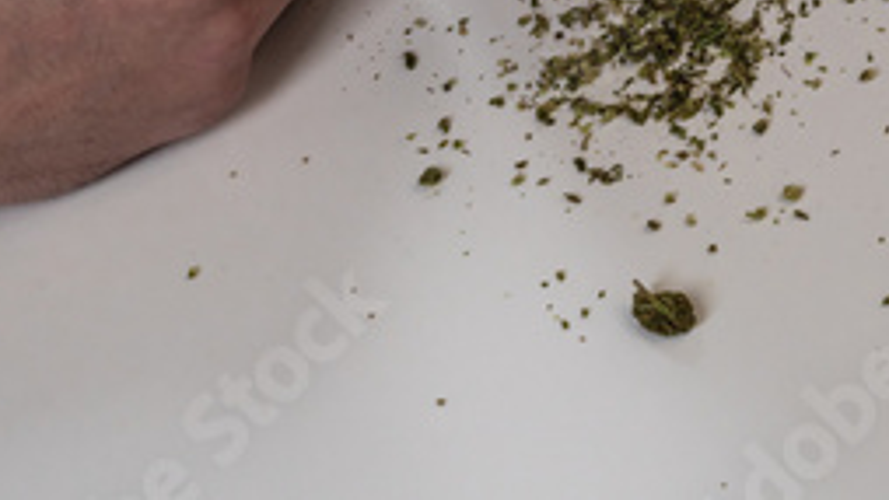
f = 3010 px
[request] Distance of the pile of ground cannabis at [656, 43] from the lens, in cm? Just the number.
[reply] 65.3
